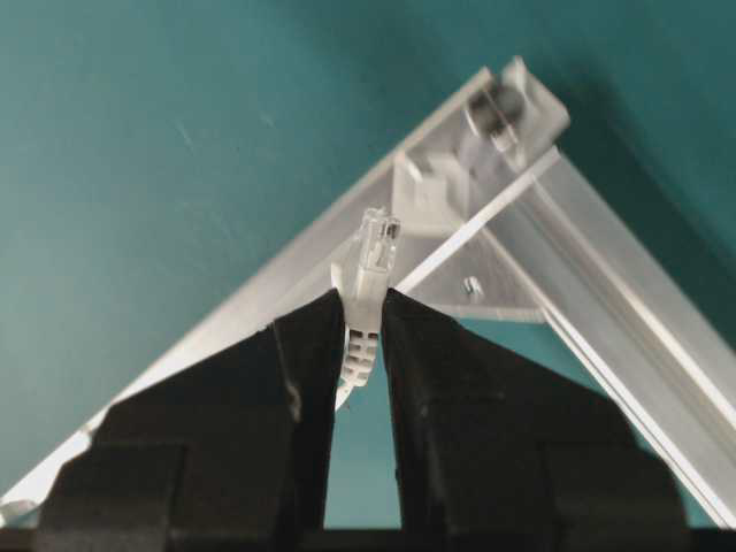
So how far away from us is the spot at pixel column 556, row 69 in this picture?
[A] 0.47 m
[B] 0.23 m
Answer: [B] 0.23 m
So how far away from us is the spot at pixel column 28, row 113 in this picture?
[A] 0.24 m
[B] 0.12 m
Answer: [A] 0.24 m
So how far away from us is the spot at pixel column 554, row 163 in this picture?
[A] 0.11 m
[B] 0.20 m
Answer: [B] 0.20 m
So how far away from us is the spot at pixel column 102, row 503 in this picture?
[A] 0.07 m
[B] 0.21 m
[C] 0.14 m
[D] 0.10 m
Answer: [A] 0.07 m
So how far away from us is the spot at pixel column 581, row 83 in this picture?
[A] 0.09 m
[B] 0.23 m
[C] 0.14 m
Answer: [B] 0.23 m
